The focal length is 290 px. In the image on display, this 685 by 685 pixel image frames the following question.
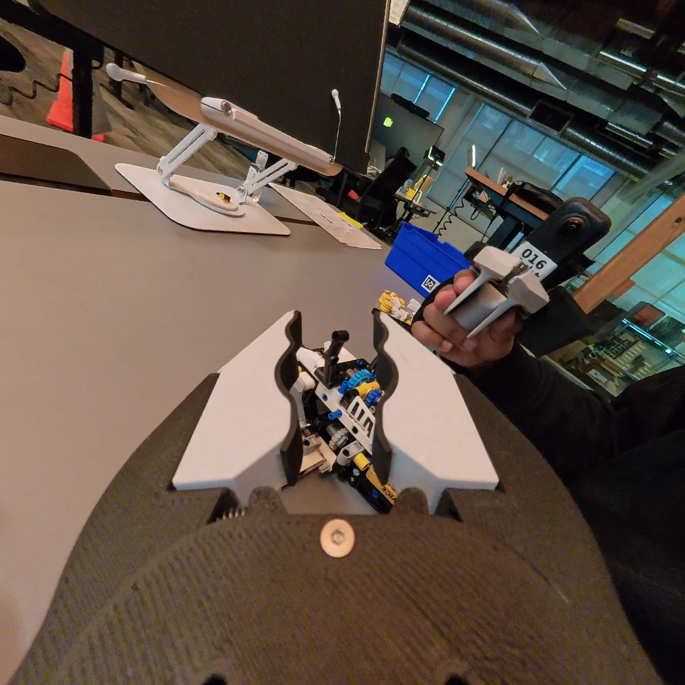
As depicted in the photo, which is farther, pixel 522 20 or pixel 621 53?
pixel 522 20

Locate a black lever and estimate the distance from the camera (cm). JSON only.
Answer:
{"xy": [333, 352], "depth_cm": 17.5}

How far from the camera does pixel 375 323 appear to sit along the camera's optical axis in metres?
0.13

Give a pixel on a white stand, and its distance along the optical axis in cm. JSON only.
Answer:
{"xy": [207, 200], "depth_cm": 43.7}

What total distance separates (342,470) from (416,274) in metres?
0.55

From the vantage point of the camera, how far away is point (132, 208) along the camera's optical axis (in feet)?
1.11

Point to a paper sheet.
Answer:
(326,222)

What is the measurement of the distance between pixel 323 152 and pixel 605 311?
643.7cm

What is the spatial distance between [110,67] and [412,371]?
1.113ft

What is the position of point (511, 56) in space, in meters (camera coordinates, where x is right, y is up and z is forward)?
(2.351, 3.977, 3.992)

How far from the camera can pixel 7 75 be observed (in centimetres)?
215.8

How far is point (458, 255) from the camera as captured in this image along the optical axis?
0.78 meters

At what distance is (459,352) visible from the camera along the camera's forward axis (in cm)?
29.4

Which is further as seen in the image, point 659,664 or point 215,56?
point 215,56

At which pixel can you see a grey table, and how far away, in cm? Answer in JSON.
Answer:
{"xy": [148, 296], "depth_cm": 24.6}

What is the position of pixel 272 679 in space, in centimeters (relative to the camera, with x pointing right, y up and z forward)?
(-0.9, -4.3, 3.7)

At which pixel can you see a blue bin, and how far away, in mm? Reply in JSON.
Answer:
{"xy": [422, 255], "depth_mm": 635}

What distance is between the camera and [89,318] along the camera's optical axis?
0.20m

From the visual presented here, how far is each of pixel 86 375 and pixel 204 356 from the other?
7.1cm

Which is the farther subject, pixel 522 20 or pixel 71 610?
pixel 522 20

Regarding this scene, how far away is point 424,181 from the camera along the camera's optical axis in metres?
4.03

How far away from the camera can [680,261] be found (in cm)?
487.8
